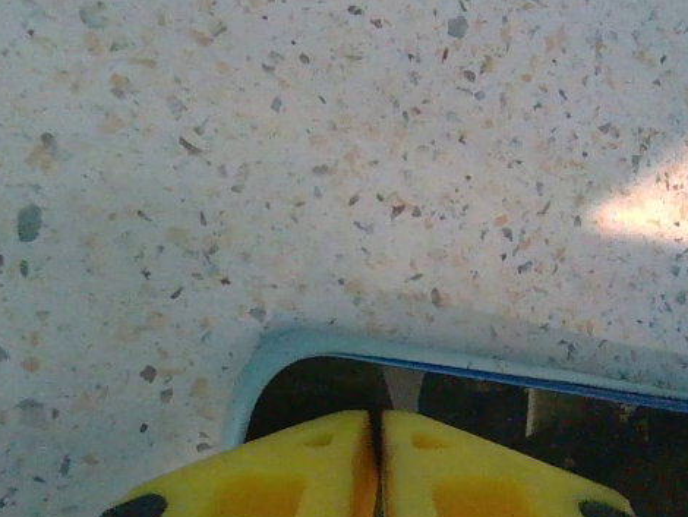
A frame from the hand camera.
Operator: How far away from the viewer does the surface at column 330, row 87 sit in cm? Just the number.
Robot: 10.3
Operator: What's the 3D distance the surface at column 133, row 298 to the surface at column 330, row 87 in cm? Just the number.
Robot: 5.0
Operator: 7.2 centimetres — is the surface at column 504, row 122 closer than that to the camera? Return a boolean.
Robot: False
